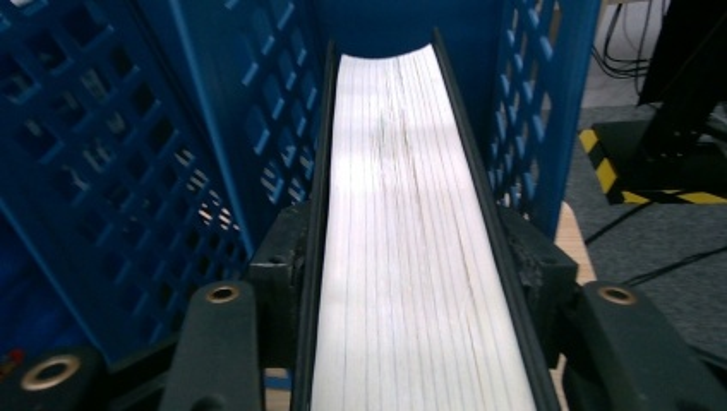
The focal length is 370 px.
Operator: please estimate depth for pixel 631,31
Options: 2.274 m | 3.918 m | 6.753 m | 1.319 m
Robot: 1.319 m
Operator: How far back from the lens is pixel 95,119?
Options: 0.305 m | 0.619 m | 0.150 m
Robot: 0.150 m
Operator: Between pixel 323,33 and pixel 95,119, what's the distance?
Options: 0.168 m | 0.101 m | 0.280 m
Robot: 0.101 m
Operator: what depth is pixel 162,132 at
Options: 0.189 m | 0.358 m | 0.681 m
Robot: 0.189 m
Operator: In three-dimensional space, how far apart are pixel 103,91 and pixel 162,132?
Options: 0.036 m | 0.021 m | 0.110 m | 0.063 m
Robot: 0.036 m
